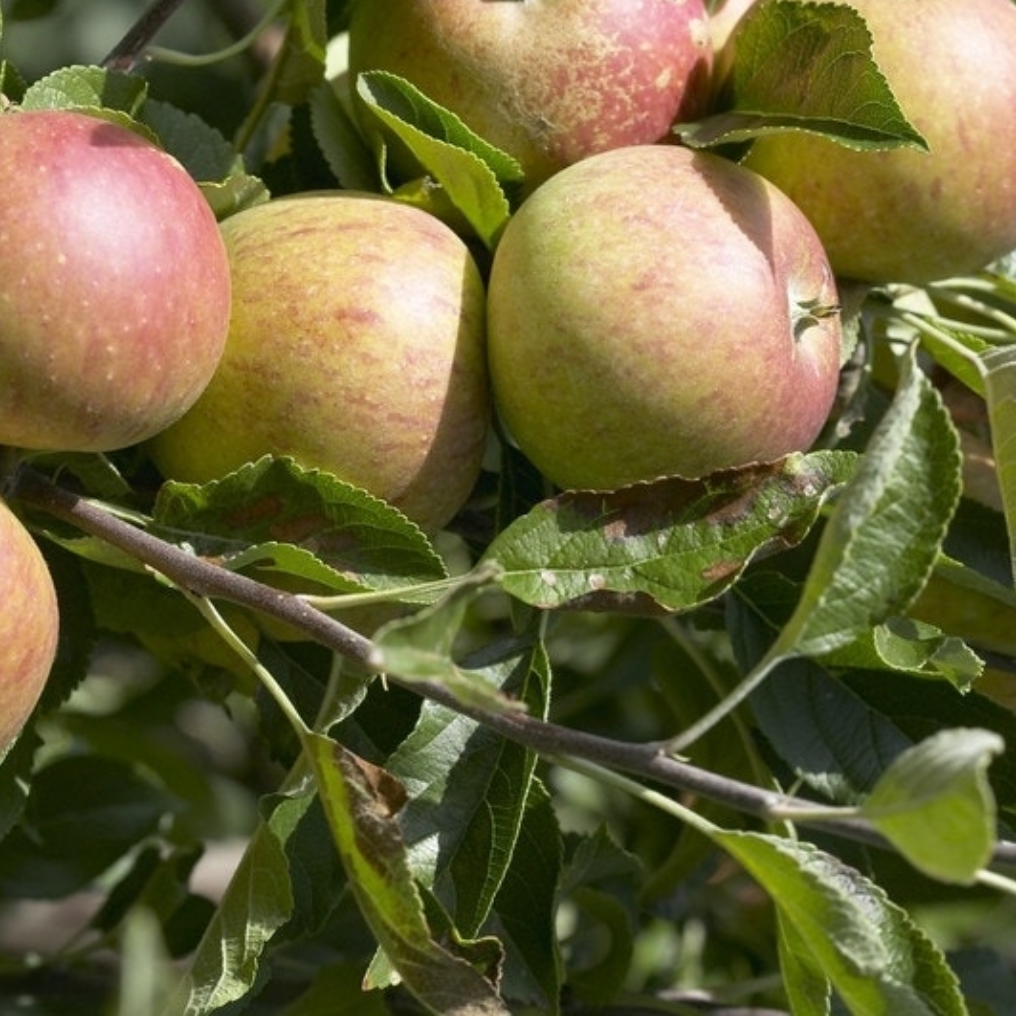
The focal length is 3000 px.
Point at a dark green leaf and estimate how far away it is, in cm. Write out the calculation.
Position in the image: (662, 534)
Edge pixels: (502, 574), (842, 479)
Size in pixels = sqrt((842 - 502)^2 + (574 - 479)^2) = 353 px
Physical size ≈ 6.4 cm
Distance = focal length * physical size / size in pixels = 3000 * 6.4 / 353 = 54.4 cm
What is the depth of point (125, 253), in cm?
52.9
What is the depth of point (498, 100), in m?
0.596
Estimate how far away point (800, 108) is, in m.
0.579
